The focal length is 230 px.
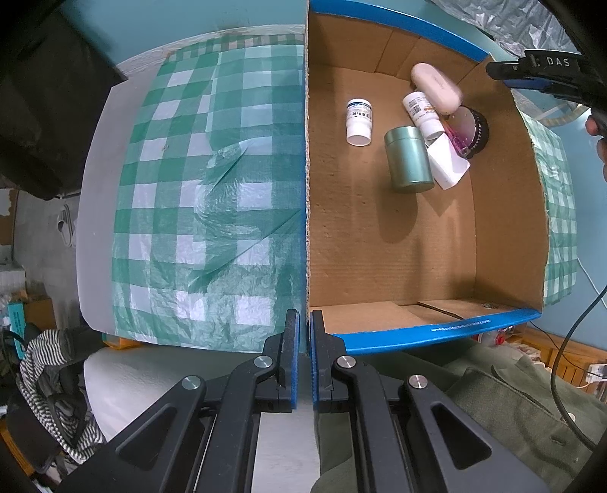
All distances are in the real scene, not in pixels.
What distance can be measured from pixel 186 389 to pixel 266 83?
0.995 ft

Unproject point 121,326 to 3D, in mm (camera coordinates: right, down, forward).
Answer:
(-228, 90, 217)

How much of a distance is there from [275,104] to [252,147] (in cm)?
6.4

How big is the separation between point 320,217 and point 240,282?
0.337 feet

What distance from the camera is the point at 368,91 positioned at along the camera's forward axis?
22.9cm

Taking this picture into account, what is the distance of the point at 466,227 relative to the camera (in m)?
0.23

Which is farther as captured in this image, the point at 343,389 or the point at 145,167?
the point at 145,167

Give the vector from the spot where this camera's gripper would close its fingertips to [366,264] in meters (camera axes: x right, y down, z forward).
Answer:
(0.065, -0.026, 0.098)

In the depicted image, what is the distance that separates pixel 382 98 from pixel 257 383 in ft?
1.02

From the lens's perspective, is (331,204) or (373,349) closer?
(373,349)

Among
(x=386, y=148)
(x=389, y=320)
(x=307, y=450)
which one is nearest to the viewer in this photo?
(x=389, y=320)

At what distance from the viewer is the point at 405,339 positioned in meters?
0.12

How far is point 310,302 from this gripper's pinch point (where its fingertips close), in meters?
0.10

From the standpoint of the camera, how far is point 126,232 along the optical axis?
219 millimetres

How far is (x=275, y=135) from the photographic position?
22.7 cm

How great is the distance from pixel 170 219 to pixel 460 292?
13.57 inches

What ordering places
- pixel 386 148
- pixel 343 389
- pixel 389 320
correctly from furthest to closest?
pixel 386 148 > pixel 389 320 > pixel 343 389

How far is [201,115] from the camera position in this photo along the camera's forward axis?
0.22 meters

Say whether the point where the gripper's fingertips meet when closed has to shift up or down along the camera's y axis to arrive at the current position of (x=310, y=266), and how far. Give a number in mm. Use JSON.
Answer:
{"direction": "up", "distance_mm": 24}

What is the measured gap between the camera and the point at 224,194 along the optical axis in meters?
0.23

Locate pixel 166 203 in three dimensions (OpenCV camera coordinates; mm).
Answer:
(-150, -58, 222)

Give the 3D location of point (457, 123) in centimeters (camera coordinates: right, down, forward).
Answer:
(18.5, -15.8, 19.9)

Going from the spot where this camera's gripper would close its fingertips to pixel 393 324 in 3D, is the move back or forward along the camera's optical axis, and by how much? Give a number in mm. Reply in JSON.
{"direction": "forward", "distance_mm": 26}

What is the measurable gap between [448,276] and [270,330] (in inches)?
8.20

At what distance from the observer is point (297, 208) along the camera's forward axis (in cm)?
22.8

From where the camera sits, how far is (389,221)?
0.23 meters
